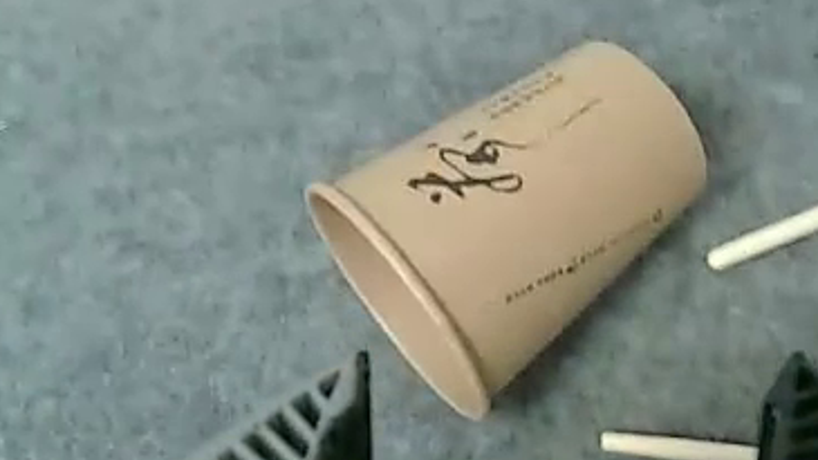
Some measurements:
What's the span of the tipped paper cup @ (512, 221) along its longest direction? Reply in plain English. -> Probably 0.106 metres.
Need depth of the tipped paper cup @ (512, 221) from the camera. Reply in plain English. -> Maybe 0.242 metres.
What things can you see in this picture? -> A paper cup, two pale sticks and black gripper fingers
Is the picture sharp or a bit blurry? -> A bit blurry
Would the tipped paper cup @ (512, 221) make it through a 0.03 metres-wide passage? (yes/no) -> No
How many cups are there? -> One
